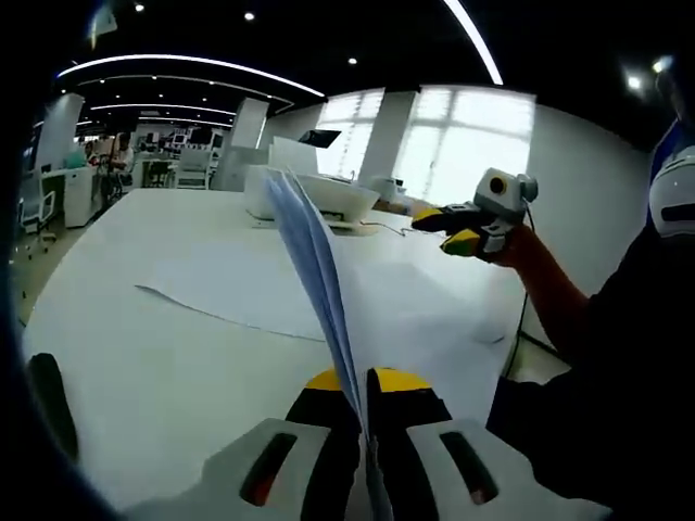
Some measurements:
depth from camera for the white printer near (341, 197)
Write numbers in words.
Seventy-two centimetres.

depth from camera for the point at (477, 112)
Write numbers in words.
Two hundred fifteen centimetres.

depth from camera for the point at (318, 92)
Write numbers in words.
Three hundred fifty-five centimetres.

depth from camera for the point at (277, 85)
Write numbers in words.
Three hundred seventy-six centimetres.

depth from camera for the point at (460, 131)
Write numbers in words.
Two hundred thirty-five centimetres.

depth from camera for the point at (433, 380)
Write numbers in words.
Twenty-one centimetres.

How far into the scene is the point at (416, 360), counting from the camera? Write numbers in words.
Twenty-three centimetres.

